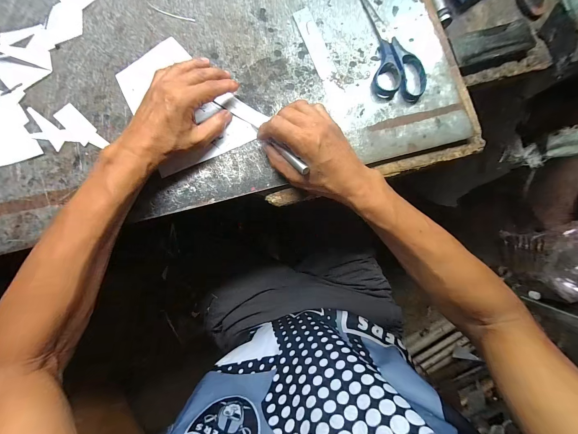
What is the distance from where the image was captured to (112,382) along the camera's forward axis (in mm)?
510

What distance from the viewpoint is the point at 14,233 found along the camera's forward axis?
0.29m

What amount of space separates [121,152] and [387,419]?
348mm

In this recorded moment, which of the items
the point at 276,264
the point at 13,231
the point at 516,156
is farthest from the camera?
the point at 516,156

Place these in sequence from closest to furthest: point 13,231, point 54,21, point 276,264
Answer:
point 13,231
point 54,21
point 276,264

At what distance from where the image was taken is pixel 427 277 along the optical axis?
0.994ft

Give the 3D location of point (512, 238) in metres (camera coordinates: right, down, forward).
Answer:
(1.135, 0.107, 1.262)

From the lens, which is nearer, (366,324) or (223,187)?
(223,187)

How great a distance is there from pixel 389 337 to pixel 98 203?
46.7cm

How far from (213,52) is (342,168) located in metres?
0.24

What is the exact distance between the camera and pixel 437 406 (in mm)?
285

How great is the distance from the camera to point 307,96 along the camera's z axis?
34.3 cm

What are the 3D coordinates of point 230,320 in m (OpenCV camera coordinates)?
(-0.120, 0.211, 0.509)

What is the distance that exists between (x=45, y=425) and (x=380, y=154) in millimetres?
414

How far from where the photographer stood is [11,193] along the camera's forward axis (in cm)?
30.0

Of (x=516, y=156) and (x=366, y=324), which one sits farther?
(x=516, y=156)

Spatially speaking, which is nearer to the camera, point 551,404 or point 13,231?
point 551,404

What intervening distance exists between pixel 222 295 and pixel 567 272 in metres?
1.53

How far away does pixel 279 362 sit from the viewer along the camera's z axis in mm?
317

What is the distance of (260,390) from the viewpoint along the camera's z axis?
0.29 m

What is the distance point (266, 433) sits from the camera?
0.778 ft

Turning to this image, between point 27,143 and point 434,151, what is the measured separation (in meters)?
0.52

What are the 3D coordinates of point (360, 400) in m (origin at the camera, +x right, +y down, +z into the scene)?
(0.064, 0.165, 0.223)
